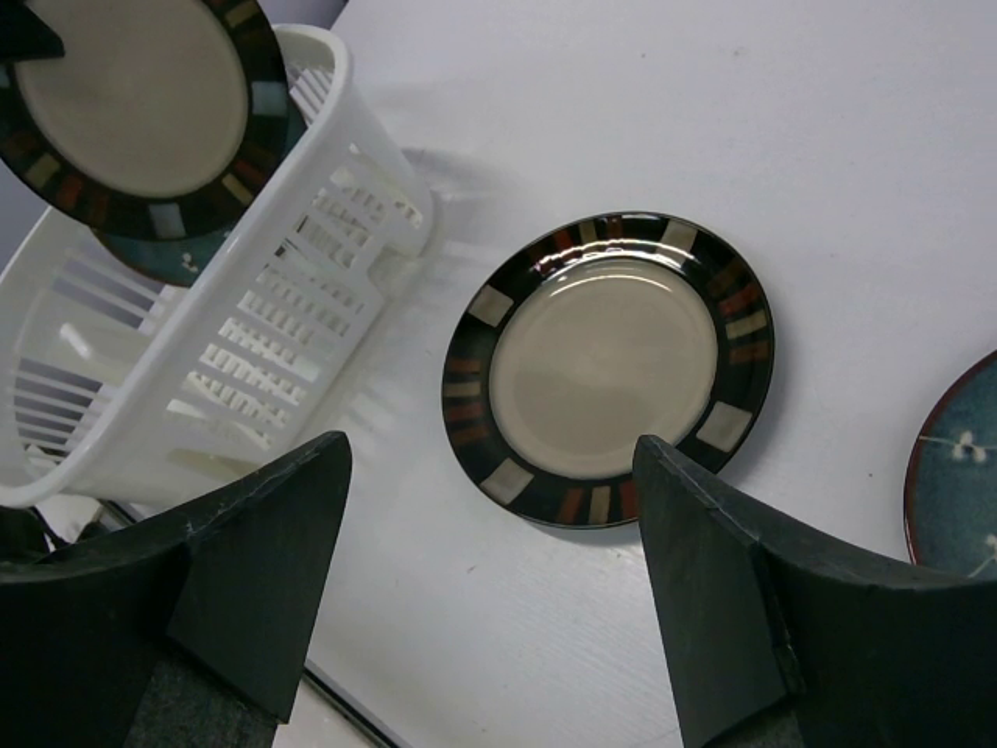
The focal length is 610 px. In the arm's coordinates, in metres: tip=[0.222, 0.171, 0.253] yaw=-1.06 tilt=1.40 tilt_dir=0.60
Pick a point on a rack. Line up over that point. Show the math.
Rack: at (281, 312)
Spot straight below the gripper: (702, 591)
Offset right in the image ≈ -0.259 m
Offset up in the image ≈ 0.200 m
Image right, in the arm's axes = (cos(yaw), sin(yaw)) = (cos(-1.06), sin(-1.06)) = (0.489, -0.872)
Image up, in the arm's axes = (-sin(yaw), cos(yaw)) = (0.872, 0.489)
Move = offset right × image right + offset up × image up = -0.259 × (0.489, -0.872) + 0.200 × (0.872, 0.489) = (0.048, 0.324) m
Goal = tip + move = (0.222, 0.171) + (0.048, 0.324) = (0.270, 0.495) m
Distance to move = √(0.048² + 0.324²) = 0.328 m
Lined up before moving (within 0.02 m)? 0.328 ≥ 0.02, so no
